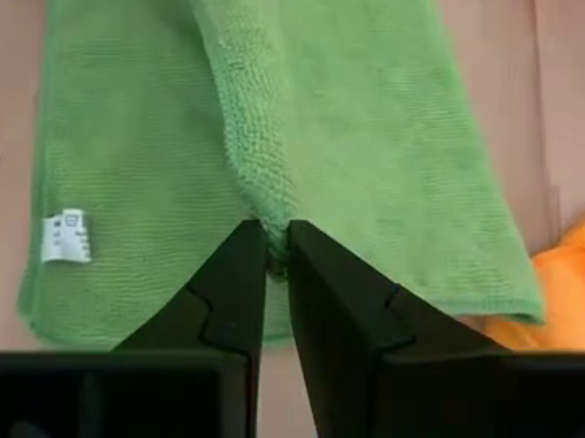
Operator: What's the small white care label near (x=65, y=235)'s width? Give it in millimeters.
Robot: About 18 mm.
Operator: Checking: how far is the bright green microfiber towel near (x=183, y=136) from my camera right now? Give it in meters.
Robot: I'd estimate 0.236 m.
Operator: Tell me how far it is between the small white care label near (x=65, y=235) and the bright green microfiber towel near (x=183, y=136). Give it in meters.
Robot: They're about 0.065 m apart.
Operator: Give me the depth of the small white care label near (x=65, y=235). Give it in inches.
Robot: The small white care label near (x=65, y=235) sits about 8.5 in away.
